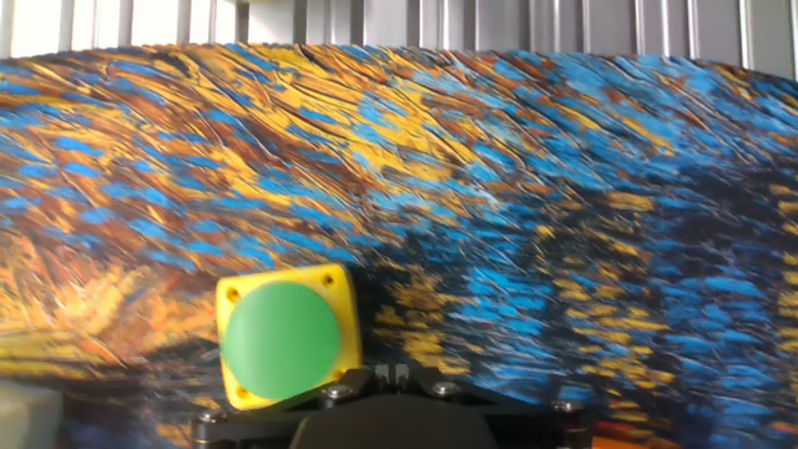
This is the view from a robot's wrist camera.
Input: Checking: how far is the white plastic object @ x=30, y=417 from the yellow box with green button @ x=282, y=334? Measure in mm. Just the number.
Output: 170
